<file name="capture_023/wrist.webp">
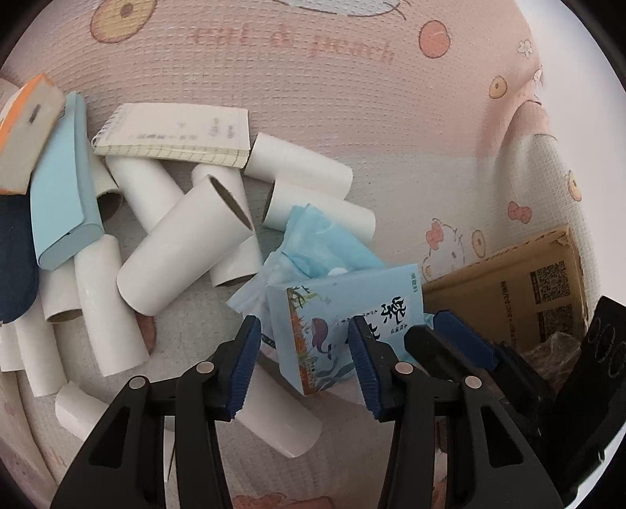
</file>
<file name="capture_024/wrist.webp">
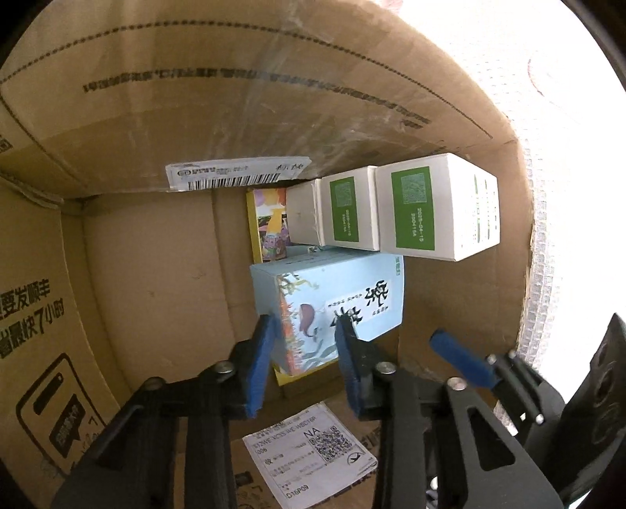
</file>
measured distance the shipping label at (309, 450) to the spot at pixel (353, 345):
119 millimeters.
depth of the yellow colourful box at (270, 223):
183 millimeters.
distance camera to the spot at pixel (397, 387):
65 millimeters.
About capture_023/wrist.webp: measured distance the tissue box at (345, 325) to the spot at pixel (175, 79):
257 millimeters.
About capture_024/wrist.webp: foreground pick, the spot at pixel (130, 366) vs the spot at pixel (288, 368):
The spot at pixel (288, 368).
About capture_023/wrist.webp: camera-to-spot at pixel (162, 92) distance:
156 millimeters.
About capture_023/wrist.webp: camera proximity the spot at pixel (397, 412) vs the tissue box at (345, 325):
The spot at pixel (397, 412).
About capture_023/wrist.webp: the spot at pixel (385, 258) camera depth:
274 millimeters.
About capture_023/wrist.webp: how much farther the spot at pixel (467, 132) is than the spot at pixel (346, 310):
202 millimeters.
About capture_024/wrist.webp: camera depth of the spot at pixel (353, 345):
94 millimeters.
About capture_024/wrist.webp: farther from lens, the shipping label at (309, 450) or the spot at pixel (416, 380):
The shipping label at (309, 450).
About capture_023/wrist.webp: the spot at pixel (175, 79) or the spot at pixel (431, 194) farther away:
The spot at pixel (431, 194).
